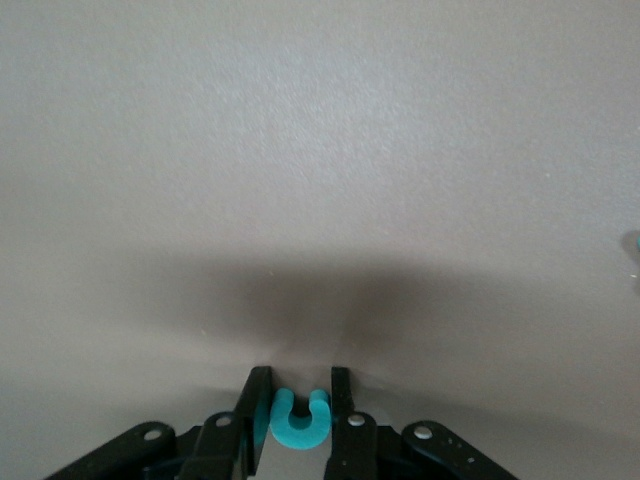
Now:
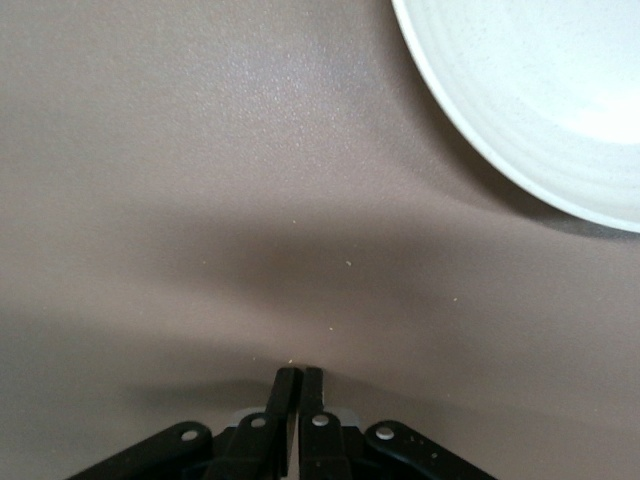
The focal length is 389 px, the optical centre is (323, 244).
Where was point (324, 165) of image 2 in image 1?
out of view
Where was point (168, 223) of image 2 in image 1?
[520, 136]
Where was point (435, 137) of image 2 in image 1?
out of view
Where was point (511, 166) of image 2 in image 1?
out of view
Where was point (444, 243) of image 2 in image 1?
out of view
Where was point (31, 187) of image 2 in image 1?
[386, 107]
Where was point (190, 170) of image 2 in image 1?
[544, 81]
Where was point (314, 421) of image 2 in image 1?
on the gripper
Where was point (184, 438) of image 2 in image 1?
on the gripper
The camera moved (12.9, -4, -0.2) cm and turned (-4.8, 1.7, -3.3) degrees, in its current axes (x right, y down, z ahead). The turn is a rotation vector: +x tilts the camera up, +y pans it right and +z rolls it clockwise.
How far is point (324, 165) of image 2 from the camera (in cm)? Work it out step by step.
Match in image 1: out of view, so can't triangulate
Depth ~ 14.1 cm
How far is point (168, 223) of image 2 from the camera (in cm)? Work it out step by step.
Match in image 1: (520, 136)
Lens distortion: small
Corrected for the turn = (520, 136) rotated by (4.8, -1.7, 3.3) degrees = (517, 113)
Parallax in x = 517 - 168 = 349 px
Pixels from centre = 517 - 323 = 194 px
Depth = (focal length * move right - pixels from centre * move ahead) / parallax = (389 * 12.9 - 194 * (-0.2)) / 349 = (5018.1 - (-38.8)) / 349 = 5056.9 / 349 = 14.5 cm
